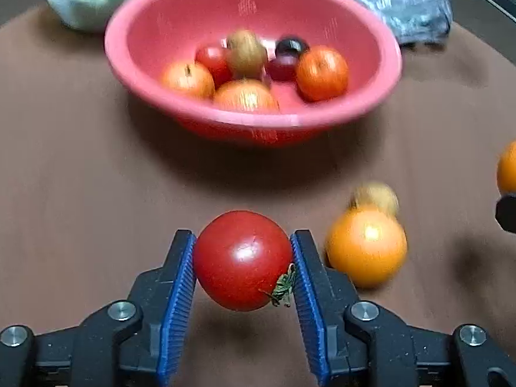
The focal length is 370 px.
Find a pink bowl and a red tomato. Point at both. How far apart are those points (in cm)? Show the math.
Pink bowl: at (159, 28), depth ≈ 26.5 cm
Red tomato: at (241, 251), depth ≈ 10.3 cm
Gap in the image plane ≈ 13.8 cm
Depth gap = 26.5 - 10.3 = 16.2 cm
Total distance = sqrt(gap in the image plane^2 + depth gap^2) = sqrt(13.8^2 + 16.2^2) = 21.3 cm
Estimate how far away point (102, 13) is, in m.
0.288
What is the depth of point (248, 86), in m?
0.206
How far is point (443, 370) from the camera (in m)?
0.062
